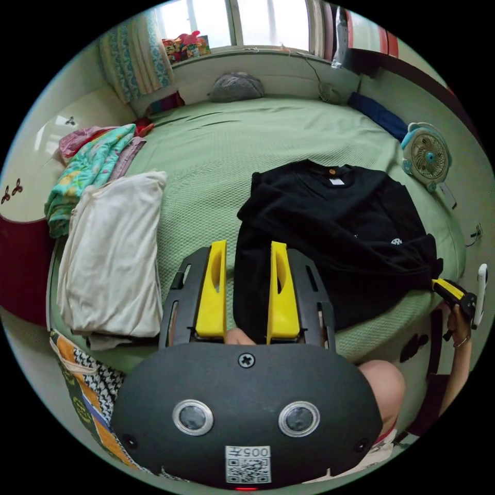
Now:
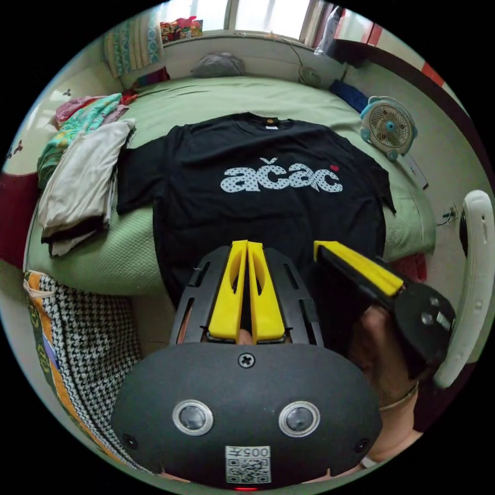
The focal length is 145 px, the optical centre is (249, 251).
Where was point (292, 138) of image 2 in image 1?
[365, 201]
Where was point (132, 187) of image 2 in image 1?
hidden
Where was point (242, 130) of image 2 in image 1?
[309, 189]
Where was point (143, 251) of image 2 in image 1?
hidden
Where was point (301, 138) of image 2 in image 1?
[371, 199]
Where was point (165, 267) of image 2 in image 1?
hidden
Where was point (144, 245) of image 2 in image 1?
hidden
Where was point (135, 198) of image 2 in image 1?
hidden
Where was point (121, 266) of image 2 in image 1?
hidden
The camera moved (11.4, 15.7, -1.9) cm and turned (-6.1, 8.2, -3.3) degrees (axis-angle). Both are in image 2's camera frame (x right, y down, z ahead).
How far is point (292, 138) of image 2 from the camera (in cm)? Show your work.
Same point in image 1: (365, 201)
Lens distortion: too large to triangulate
Depth by eye ≈ 28.3 cm
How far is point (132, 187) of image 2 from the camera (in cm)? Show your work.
Same point in image 1: hidden, so can't triangulate
Depth by eye ≈ 21.9 cm
